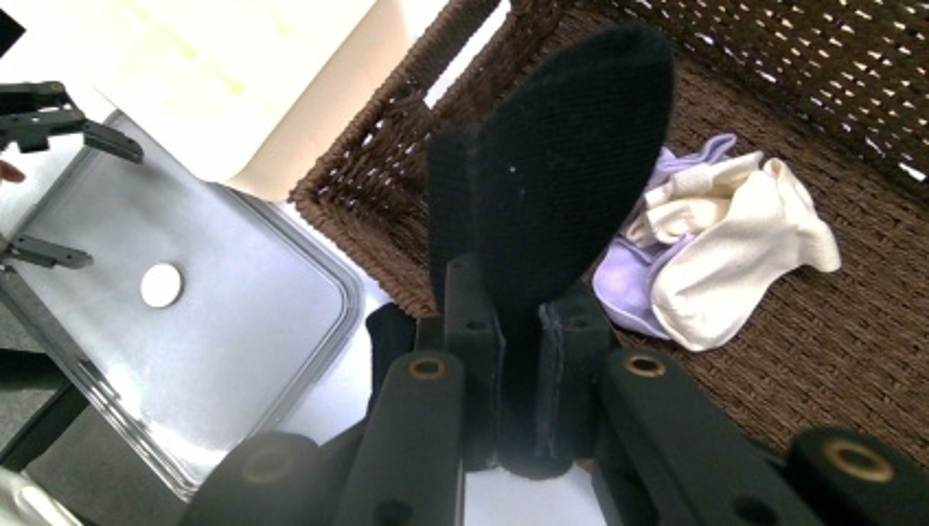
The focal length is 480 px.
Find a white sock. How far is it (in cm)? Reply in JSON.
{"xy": [772, 235], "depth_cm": 26.9}
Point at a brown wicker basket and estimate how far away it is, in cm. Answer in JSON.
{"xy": [800, 71], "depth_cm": 29.8}
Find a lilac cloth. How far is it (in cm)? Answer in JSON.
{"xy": [629, 268], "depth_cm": 31.3}
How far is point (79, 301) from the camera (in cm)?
39.5
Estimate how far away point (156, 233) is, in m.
0.393
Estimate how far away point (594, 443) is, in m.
0.080
